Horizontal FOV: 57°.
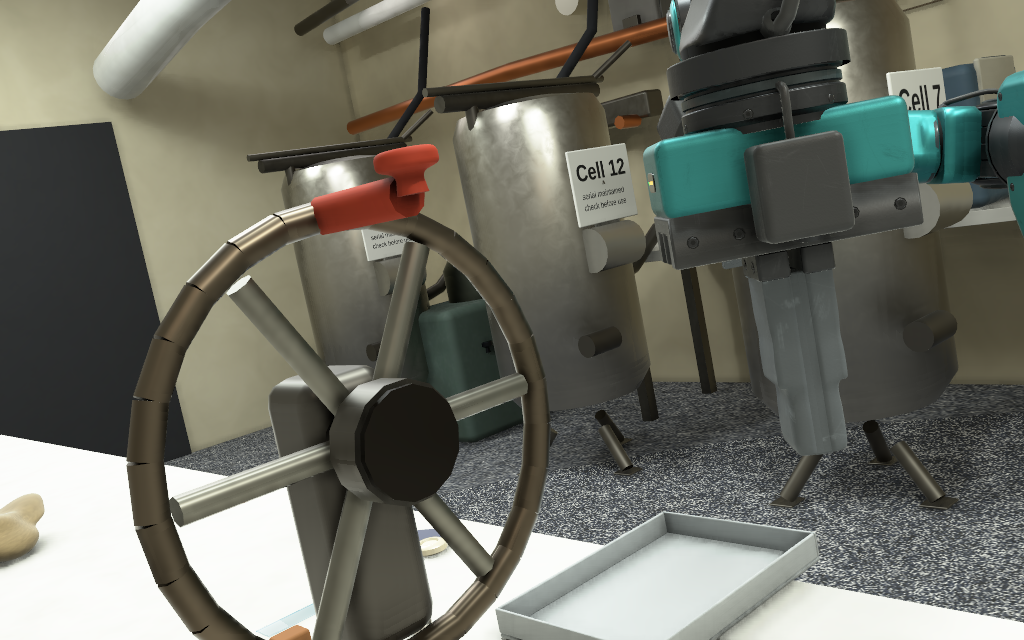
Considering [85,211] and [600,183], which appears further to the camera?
[85,211]

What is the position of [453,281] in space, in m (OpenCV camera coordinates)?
(-0.325, -0.214, 5.236)

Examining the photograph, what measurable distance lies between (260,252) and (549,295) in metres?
3.313

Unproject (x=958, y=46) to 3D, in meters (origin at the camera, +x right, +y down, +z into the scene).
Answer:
(1.886, -1.155, 3.984)

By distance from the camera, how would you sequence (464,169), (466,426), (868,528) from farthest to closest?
(466,426) > (464,169) > (868,528)

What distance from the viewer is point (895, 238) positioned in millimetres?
2820

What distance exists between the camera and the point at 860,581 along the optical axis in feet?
8.474

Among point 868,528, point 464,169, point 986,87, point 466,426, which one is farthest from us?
point 466,426

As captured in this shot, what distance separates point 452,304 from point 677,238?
486.9cm

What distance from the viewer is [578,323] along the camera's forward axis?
3.802 m

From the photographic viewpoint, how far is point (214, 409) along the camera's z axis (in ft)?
20.942

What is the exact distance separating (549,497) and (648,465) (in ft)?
1.543

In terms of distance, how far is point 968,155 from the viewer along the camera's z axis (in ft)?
3.434

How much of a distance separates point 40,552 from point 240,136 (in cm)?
568.7

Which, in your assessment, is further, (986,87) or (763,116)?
(986,87)

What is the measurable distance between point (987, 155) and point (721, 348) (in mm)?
4282

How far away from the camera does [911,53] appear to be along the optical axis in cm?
287.9

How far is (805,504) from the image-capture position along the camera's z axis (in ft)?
10.565

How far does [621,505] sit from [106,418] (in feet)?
12.300

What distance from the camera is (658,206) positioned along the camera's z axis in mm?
376

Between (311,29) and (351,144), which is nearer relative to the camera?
(351,144)

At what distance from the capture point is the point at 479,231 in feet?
12.870

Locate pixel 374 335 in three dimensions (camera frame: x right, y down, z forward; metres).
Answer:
(-0.717, 0.081, 4.921)
